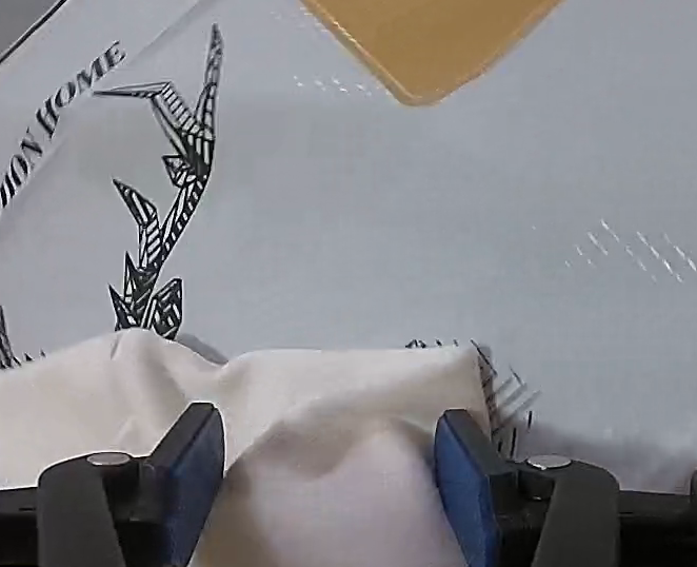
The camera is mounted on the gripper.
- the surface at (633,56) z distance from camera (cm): 17
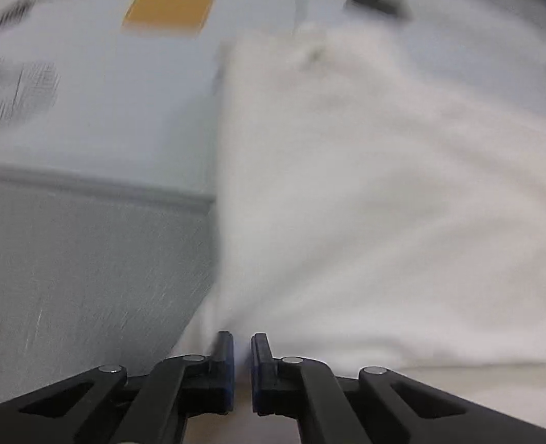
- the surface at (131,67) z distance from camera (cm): 21
